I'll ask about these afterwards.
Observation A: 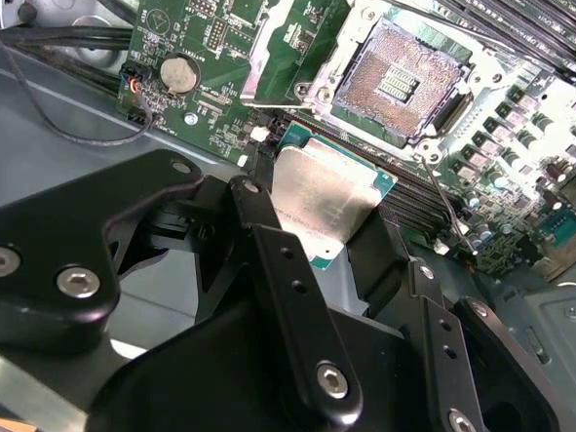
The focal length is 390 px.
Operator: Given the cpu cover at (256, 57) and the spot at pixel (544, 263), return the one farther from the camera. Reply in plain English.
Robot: Given the cpu cover at (256, 57) and the spot at pixel (544, 263), the farther one from the lens is the spot at pixel (544, 263).
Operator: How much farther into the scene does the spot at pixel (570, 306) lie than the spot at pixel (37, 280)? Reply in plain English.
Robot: The front-to-back separation from the spot at pixel (37, 280) back to the spot at pixel (570, 306) is 168mm.
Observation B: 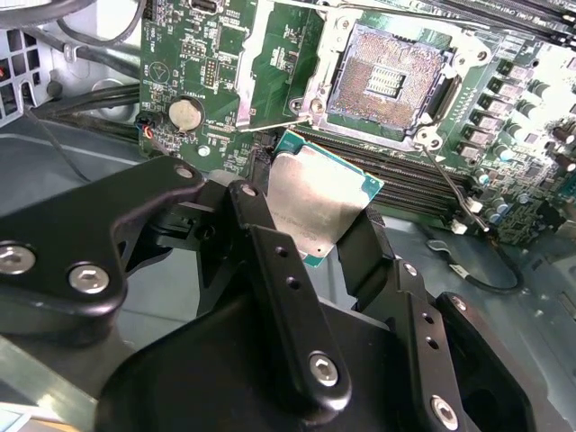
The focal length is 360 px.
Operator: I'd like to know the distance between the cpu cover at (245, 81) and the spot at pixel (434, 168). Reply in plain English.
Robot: The Euclidean distance from the cpu cover at (245, 81) to the spot at pixel (434, 168) measures 137mm.
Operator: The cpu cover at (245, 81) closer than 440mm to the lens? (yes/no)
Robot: Yes.
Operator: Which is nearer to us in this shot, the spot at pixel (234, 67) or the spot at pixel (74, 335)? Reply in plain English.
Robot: Measured from the camera, the closer of the spot at pixel (234, 67) and the spot at pixel (74, 335) is the spot at pixel (74, 335).
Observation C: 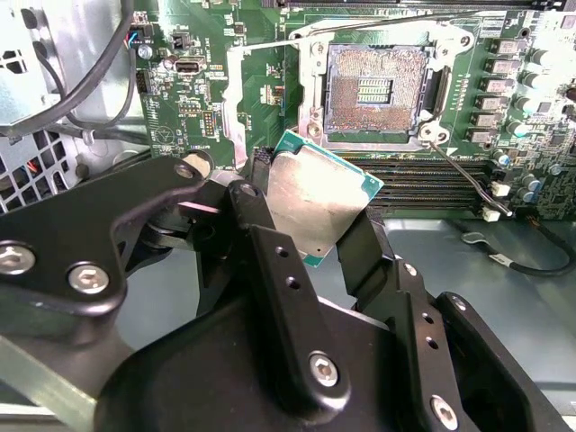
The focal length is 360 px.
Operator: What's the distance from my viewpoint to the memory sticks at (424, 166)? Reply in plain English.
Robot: In camera coordinates, the memory sticks at (424, 166) has a depth of 238mm.
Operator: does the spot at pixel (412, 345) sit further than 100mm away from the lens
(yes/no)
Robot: No.
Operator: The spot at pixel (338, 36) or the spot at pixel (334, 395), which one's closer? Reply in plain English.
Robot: Between the spot at pixel (334, 395) and the spot at pixel (338, 36), the one closer to the camera is the spot at pixel (334, 395).
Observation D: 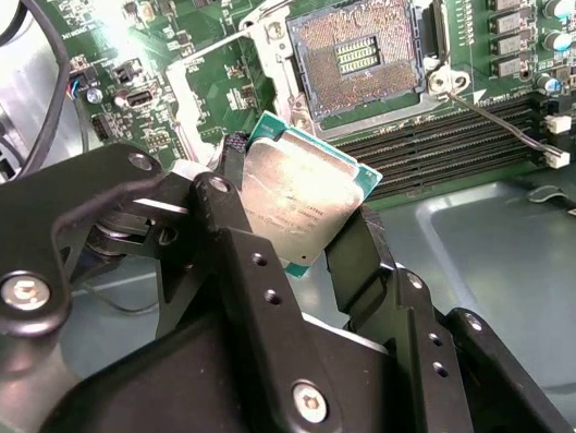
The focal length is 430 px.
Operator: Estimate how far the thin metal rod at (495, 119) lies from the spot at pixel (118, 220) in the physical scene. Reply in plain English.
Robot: As the crow flies, the spot at pixel (118, 220) to the thin metal rod at (495, 119) is 166mm.
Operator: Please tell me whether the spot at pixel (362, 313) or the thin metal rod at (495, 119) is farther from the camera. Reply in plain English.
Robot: Between the spot at pixel (362, 313) and the thin metal rod at (495, 119), the more distant from the lens is the thin metal rod at (495, 119).
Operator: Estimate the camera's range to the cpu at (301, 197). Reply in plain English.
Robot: From where the picture was taken, the cpu at (301, 197) is about 150mm away.
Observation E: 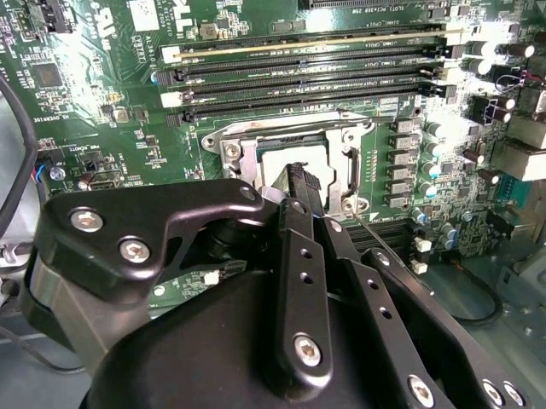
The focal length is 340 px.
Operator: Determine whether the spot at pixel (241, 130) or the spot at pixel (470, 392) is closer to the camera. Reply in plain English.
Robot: Checking the spot at pixel (241, 130) against the spot at pixel (470, 392), the one with less depth is the spot at pixel (470, 392).
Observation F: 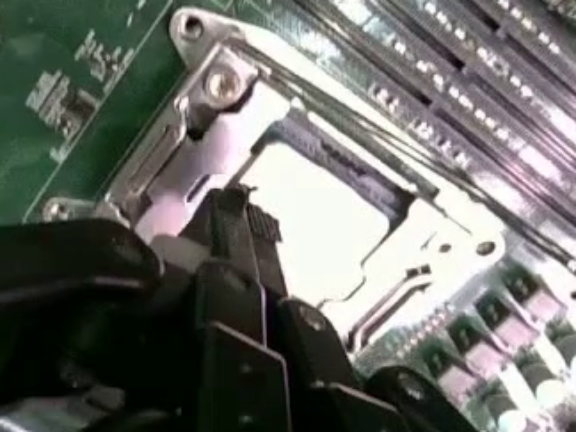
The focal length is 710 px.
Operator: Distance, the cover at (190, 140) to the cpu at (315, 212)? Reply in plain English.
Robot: The segment joining the cover at (190, 140) and the cpu at (315, 212) has a length of 35mm.
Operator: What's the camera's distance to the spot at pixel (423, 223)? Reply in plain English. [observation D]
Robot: The estimated depth of the spot at pixel (423, 223) from the camera is 243mm.
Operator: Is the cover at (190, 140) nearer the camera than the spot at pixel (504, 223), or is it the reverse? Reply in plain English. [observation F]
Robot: The nearer to the camera, of the cover at (190, 140) and the spot at pixel (504, 223), is the cover at (190, 140).
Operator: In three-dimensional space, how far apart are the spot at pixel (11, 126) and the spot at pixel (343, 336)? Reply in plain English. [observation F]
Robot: The distance separating the spot at pixel (11, 126) and the spot at pixel (343, 336) is roughly 102mm.
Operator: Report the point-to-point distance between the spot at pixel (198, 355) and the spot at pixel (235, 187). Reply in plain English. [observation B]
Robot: The distance separating the spot at pixel (198, 355) and the spot at pixel (235, 187) is roughly 63mm.
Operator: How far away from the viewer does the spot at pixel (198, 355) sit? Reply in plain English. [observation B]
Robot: In camera coordinates, the spot at pixel (198, 355) has a depth of 64mm.
